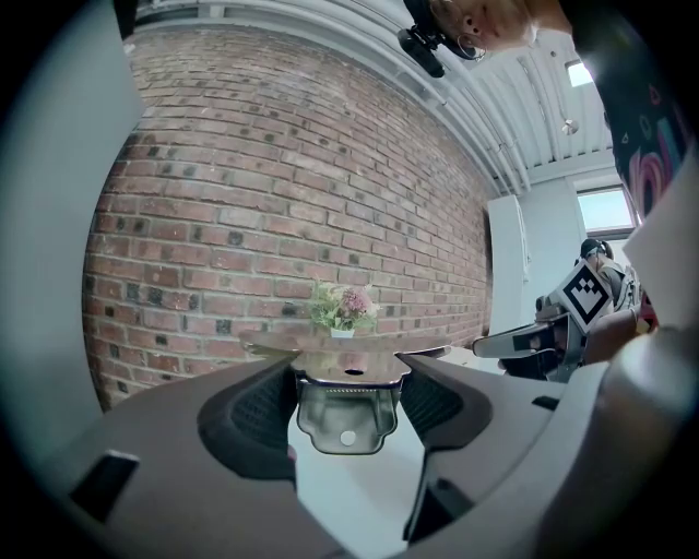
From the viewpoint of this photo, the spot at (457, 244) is 37.5 in away.
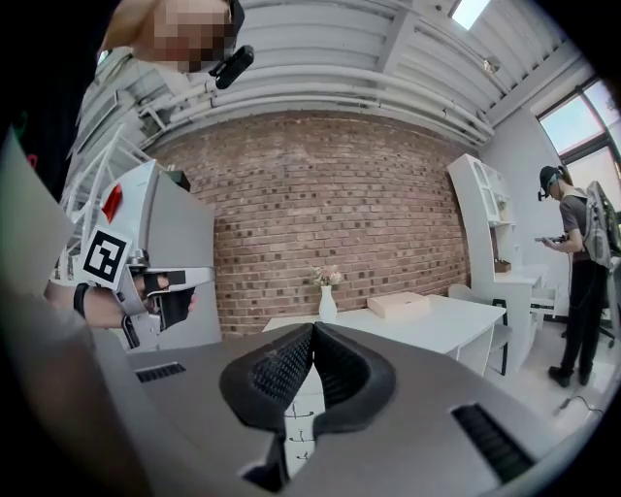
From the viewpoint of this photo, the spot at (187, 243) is 26.5 in away.
